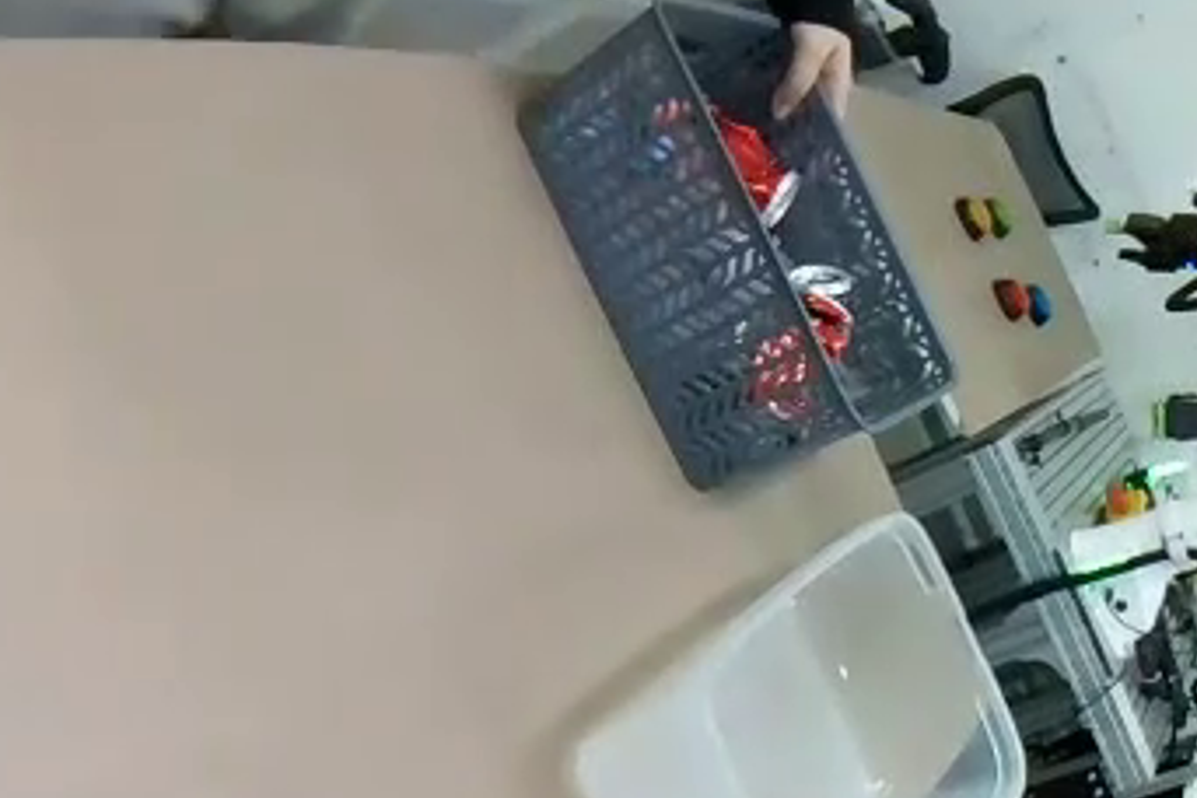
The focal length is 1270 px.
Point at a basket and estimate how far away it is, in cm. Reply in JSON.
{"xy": [687, 267], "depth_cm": 76.3}
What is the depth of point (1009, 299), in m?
2.235
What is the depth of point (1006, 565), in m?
2.045
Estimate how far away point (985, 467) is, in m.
1.974
